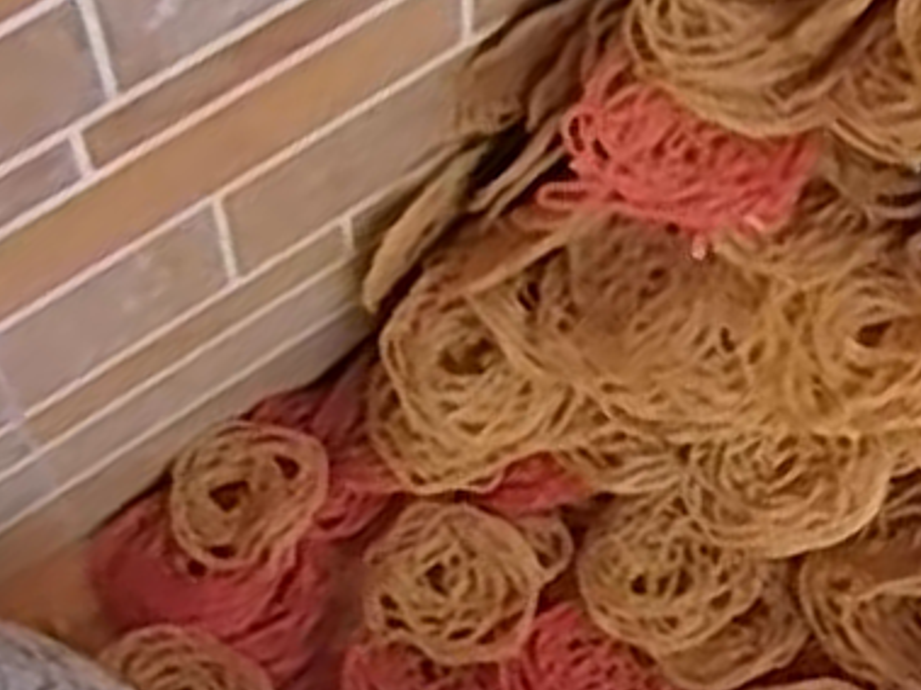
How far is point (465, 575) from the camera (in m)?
0.586
